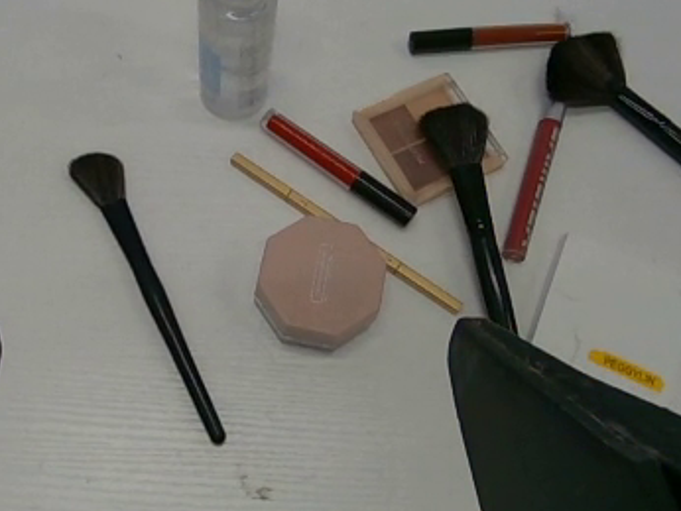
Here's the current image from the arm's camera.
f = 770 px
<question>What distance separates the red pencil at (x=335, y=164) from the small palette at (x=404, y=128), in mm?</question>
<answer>approx 49mm</answer>
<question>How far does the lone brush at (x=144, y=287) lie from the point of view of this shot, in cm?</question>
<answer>Around 39.3cm.</answer>
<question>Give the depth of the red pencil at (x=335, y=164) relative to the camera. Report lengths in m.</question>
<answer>0.435m.</answer>
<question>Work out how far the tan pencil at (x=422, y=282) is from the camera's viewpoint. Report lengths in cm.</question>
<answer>About 42.1cm from the camera.</answer>
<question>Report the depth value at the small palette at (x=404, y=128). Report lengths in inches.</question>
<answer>Roughly 17.9in from the viewpoint.</answer>
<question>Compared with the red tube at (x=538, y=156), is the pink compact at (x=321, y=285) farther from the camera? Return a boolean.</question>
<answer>false</answer>
